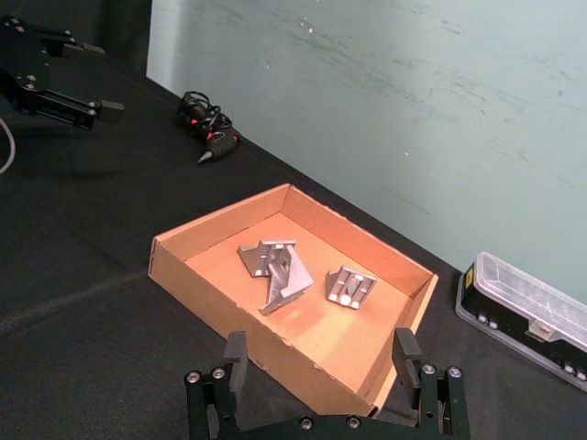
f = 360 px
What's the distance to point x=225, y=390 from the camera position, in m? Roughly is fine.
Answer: Roughly 0.13 meters from the viewpoint.
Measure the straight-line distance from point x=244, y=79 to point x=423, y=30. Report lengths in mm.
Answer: Just about 449 millimeters.
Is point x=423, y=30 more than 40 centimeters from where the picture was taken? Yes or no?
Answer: Yes
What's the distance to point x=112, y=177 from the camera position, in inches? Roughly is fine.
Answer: Maybe 15 inches.
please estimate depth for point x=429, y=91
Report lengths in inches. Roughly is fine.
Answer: Maybe 28 inches.
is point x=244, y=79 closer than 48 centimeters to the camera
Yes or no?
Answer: No
